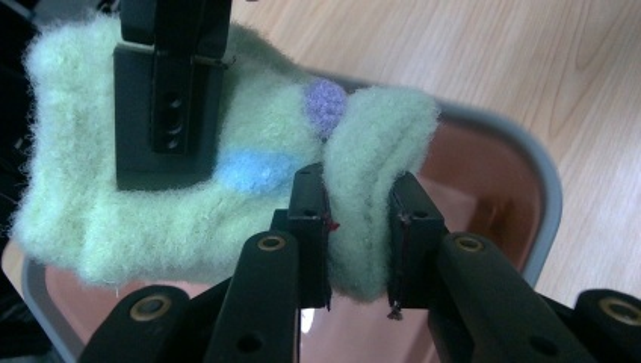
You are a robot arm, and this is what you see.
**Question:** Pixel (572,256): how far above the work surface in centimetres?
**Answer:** Approximately 0.0 cm.

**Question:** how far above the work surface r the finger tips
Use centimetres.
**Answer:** Approximately 11.2 cm.

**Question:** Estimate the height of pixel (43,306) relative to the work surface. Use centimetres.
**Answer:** Approximately 8.6 cm.

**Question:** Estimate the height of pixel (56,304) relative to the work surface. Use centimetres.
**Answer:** Approximately 8.0 cm.

